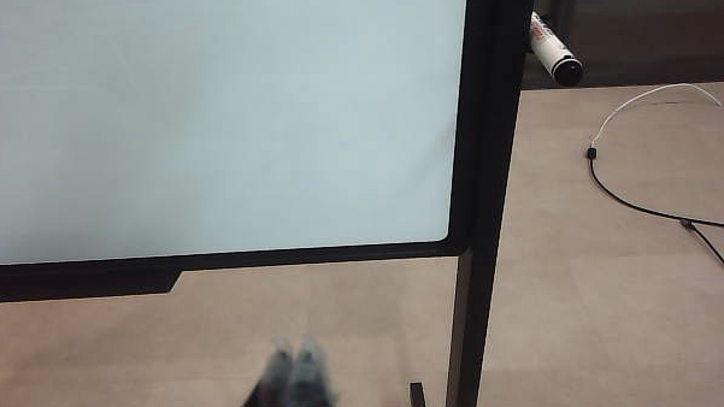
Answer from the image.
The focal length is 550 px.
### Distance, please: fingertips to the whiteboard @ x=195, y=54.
roughly 28.9 cm

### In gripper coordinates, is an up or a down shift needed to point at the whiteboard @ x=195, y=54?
down

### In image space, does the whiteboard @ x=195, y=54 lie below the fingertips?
no

